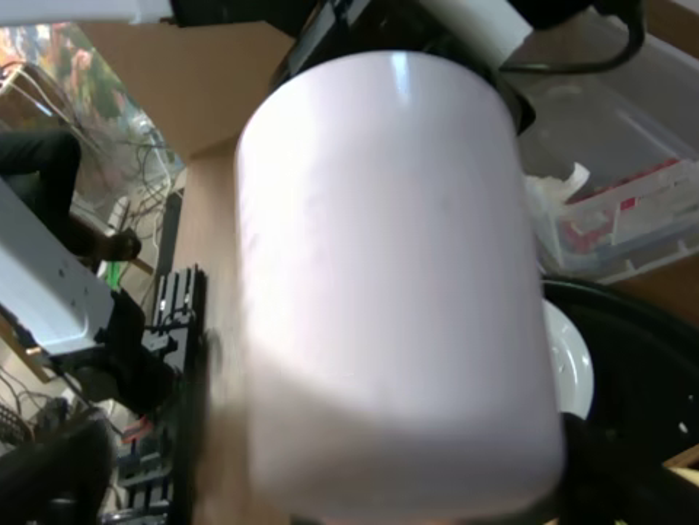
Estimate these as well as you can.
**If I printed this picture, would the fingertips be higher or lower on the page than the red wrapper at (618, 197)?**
lower

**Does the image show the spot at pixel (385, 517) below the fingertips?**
yes

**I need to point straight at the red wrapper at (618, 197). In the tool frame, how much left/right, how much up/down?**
right by 23.8 centimeters and down by 4.0 centimeters

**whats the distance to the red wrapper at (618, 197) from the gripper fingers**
approx. 38.4 centimeters

